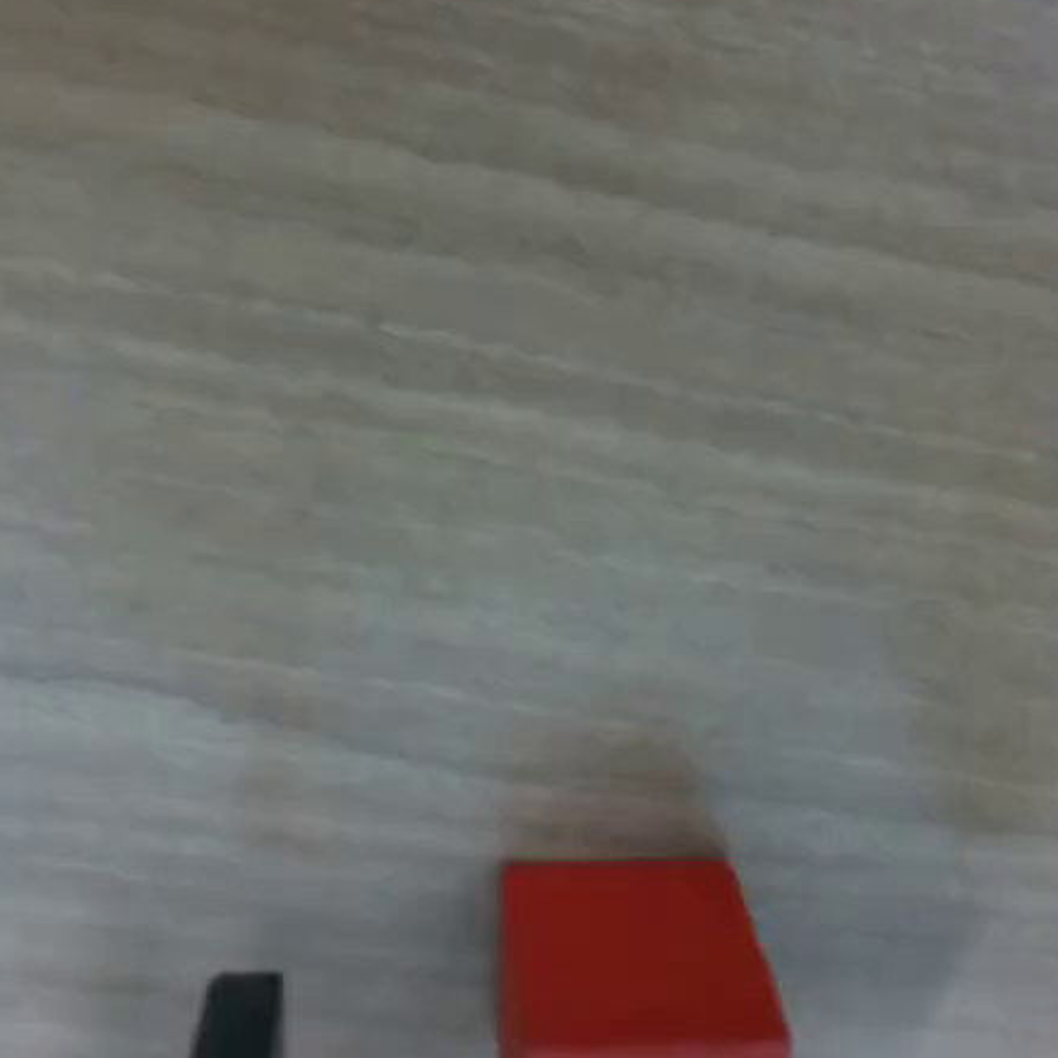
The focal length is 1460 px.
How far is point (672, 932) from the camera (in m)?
0.151
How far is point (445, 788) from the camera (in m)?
0.156
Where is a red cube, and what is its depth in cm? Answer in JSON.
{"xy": [634, 975], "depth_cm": 14.6}
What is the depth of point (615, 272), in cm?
13.1
